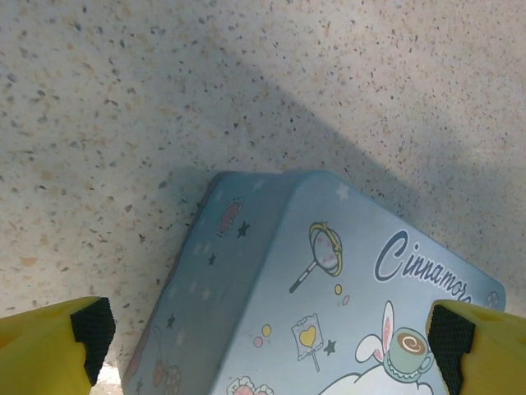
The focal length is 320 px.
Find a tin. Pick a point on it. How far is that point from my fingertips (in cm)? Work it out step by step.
Where the fingertips would meet: at (267, 314), depth ≈ 9.3 cm
Tin: at (329, 296), depth ≈ 11.3 cm
Forward = object depth − fingertip depth = 11.3 − 9.3 = 2.0 cm
Right of the fingertips ≈ 2.2 cm
Down from the fingertips ≈ 0.1 cm
Total distance = √(forward² + right² + down²) = √(2.0² + 2.2² + 0.1²) = 3.0 cm
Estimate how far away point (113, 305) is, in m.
0.146
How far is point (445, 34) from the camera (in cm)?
25.7
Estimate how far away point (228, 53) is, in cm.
16.4
